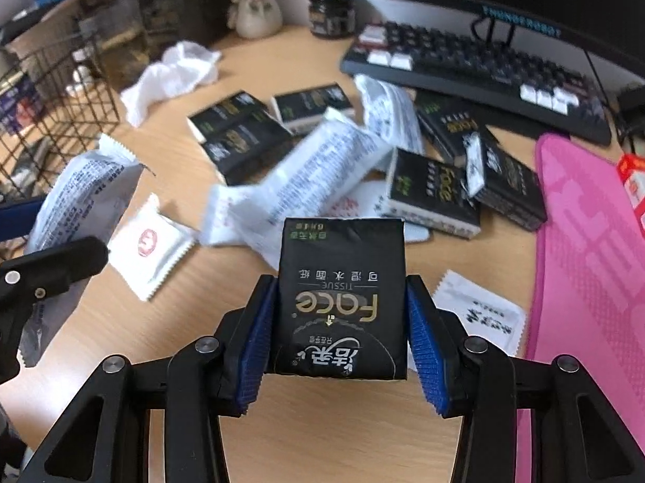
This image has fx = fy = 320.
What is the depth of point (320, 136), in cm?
20.6
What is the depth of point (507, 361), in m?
0.067
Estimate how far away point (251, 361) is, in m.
0.079
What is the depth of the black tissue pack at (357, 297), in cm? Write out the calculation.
Actual size ≈ 4.4 cm
Opposite edges: (279, 295), (404, 299)
Size in pixels = √((404 − 279)² + (299 − 295)²) = 125 px
Depth = focal length × actual size ÷ size in pixels = 320 × 4.4 ÷ 125 = 11.3 cm
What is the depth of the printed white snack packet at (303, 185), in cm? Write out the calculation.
Actual size ≈ 10.4 cm
Opposite edges: (247, 244), (359, 128)
Size in pixels = √((359 − 247)² + (244 − 128)²) = 161 px
Depth = focal length × actual size ÷ size in pixels = 320 × 10.4 ÷ 161 = 20.7 cm
